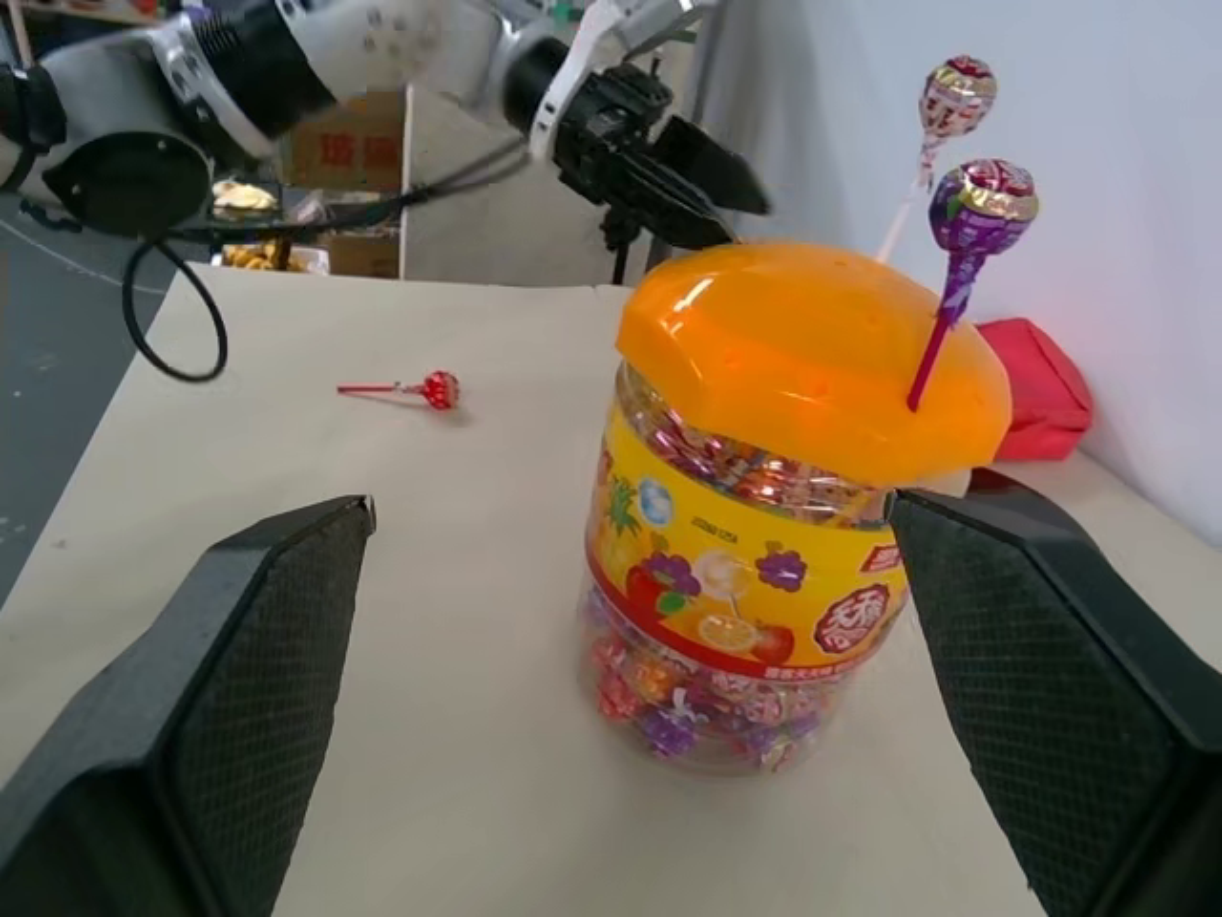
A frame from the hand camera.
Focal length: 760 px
Which way, right or left, should the view swing so the shot moves off the orange lid and onto the lollipop?
right
If this photo were rotated a full 360 degrees, would the orange lid end up to the left or right of the lollipop?
left
If this photo were flipped upside down, would the lollipop appear below the orange lid?
yes
